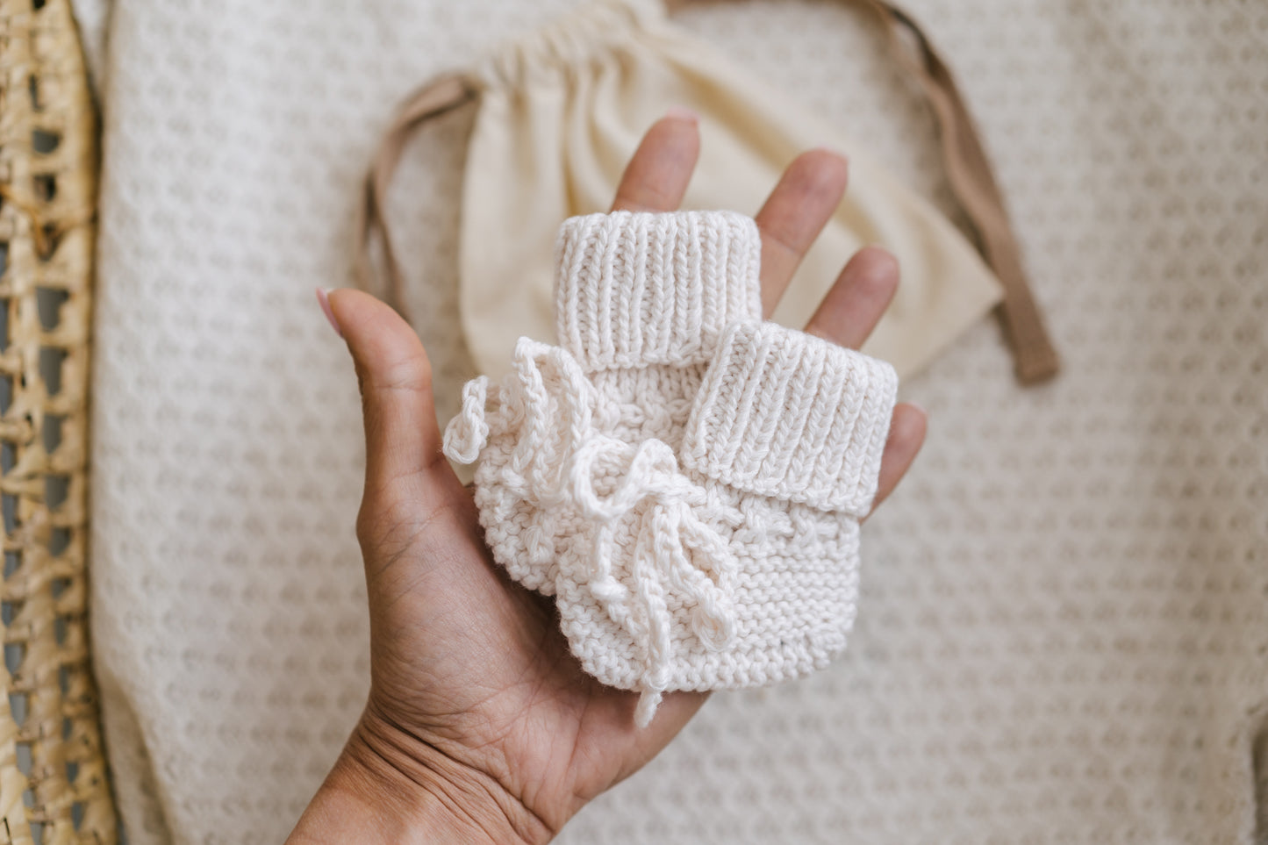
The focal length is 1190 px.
Distance from the spot at pixel (547, 100) to the pair of knitted baby booties at (680, 460) in cm? Don't use digits.
Thirteen centimetres
Camera distance of the ribbed bootie cuff at (791, 418) in cm? Don't use digits.
Twenty-six centimetres
Check whether the distance from the camera to the pair of knitted baby booties at (680, 460) is below 13 centimetres.
No
How far does the spot at pixel (212, 454) sit from the ribbed bootie cuff at (791, 418) in cm? Don't use digits.
Sixteen centimetres
Depth of the spot at pixel (212, 454) from the viewer in cm? Don't use digits.
Thirty-two centimetres
Calculate the distance from the spot at pixel (204, 661) to the spot at pixel (546, 209). (Unit: cm) Don't use digits.
Fifteen centimetres
